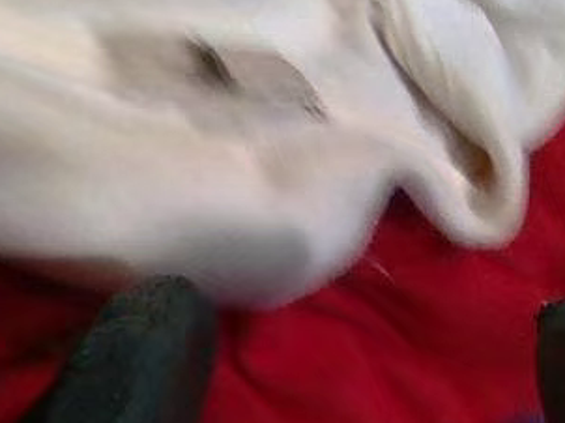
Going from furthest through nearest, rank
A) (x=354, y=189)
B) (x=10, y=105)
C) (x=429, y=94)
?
1. (x=429, y=94)
2. (x=354, y=189)
3. (x=10, y=105)

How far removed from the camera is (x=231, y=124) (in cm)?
13.4

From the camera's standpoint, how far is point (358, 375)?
0.143 metres

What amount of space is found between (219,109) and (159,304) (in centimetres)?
5.7

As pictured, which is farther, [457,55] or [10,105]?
[457,55]

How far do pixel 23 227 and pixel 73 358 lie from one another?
22 mm

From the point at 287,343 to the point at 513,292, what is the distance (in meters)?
0.075

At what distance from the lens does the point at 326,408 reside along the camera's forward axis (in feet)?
0.439

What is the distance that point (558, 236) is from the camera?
8.69 inches

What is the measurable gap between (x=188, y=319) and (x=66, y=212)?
0.069 ft

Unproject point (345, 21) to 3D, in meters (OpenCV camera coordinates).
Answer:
(0.014, -0.042, 0.172)

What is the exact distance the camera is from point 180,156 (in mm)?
115

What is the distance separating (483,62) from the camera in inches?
7.68

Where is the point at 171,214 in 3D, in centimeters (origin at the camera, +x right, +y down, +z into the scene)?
(-1.6, 0.1, 10.9)

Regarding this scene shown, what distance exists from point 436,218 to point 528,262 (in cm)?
4.8

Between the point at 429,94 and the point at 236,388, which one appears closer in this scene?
the point at 236,388

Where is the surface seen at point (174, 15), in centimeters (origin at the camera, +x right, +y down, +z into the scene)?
(-2.0, -3.5, 14.0)

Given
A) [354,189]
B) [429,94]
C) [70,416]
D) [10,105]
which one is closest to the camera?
[70,416]

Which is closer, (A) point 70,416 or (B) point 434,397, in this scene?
(A) point 70,416

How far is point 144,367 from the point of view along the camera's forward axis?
2.92 inches

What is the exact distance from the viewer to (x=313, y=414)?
132mm

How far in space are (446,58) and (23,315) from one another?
0.119m

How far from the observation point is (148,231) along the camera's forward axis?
105mm
